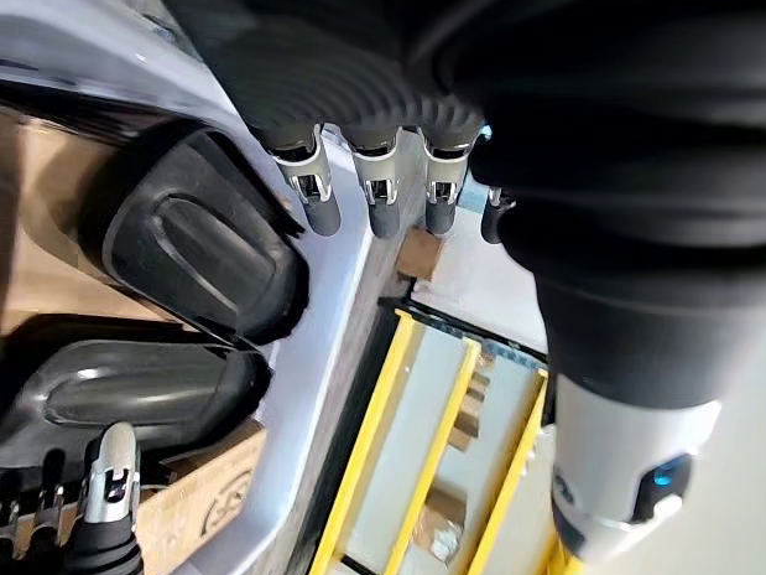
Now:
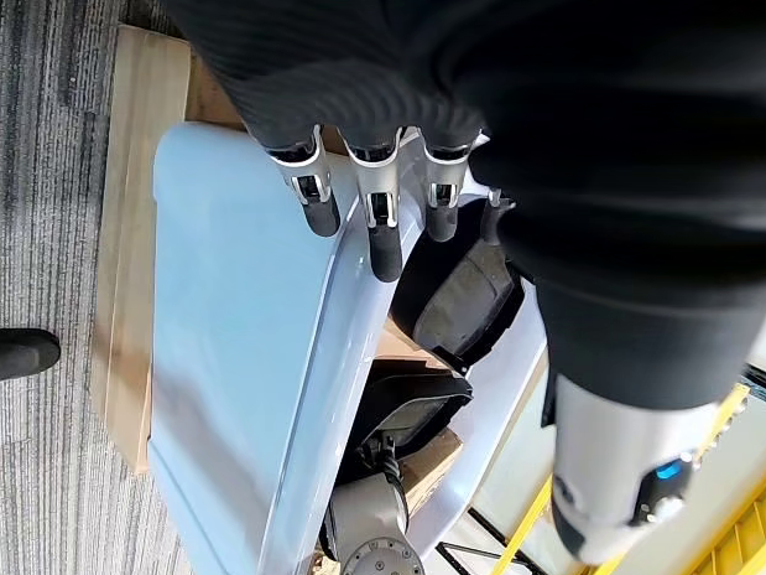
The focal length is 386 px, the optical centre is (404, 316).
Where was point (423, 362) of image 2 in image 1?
[168, 325]
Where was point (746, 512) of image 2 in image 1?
hidden
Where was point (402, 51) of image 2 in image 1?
on the gripper
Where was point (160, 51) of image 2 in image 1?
out of view
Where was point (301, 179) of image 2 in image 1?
on the gripper
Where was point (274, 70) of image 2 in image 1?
on the gripper
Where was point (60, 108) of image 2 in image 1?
out of view
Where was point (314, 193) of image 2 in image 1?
on the gripper
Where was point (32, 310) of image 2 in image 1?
out of view
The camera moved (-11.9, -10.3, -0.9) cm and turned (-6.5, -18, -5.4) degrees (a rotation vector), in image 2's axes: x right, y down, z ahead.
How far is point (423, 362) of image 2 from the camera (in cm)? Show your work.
Match in image 1: (168, 325)
Lens distortion: small
With the camera's turn undone = (168, 325) rotated by (6.5, 18, 5.4) degrees = (313, 268)
Shift in x = 313 - 423 = -110 px
Pixels from centre = 313 - 404 = -91 px
Depth = (focal length * move right - pixels from centre * move ahead) / shift = (386 * (-11.9) - (-91) * (-0.9)) / (-110) = (-4593.4 - 81.9) / (-110) = -4675.3 / (-110) = 42.5 cm
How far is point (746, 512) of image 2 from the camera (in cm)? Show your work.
Match in image 1: hidden, so can't triangulate
Estimated depth ~ 137.7 cm
